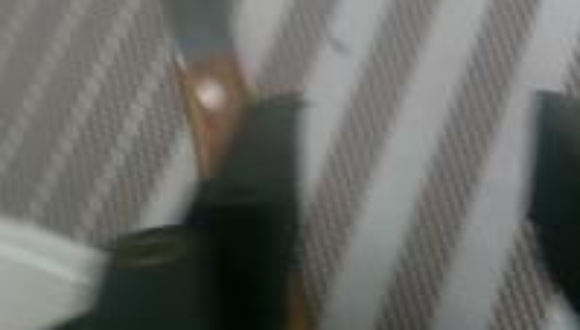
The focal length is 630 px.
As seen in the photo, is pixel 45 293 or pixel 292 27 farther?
pixel 292 27

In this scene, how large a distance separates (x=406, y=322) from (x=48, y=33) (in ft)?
0.36

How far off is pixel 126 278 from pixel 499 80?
0.335 ft

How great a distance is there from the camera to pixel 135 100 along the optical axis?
152mm

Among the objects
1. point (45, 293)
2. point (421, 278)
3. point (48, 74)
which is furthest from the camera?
point (48, 74)

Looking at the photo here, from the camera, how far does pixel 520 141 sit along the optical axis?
0.14 m

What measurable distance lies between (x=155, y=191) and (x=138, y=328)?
0.287 ft

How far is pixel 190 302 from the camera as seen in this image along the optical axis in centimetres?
6.5

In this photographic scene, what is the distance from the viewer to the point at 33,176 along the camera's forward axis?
0.15m

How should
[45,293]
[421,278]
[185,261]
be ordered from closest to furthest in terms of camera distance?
[185,261], [45,293], [421,278]

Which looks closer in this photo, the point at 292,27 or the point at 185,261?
the point at 185,261

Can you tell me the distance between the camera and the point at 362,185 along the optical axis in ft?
0.46

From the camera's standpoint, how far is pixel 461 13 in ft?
0.47

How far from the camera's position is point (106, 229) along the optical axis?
5.83 inches

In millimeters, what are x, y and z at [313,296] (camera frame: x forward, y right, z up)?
(139, 5, -28)

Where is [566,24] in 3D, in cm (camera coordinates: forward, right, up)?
(14.1, 6.5, 3.3)

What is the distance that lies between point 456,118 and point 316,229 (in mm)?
40

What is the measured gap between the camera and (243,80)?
0.485 ft

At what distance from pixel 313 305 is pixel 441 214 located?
3.4 cm

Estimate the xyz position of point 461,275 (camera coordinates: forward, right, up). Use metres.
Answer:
(0.135, 0.037, -0.024)

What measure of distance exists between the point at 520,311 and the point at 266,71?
3.05 inches

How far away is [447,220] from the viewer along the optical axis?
137 millimetres

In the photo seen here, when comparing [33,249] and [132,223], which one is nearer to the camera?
[33,249]
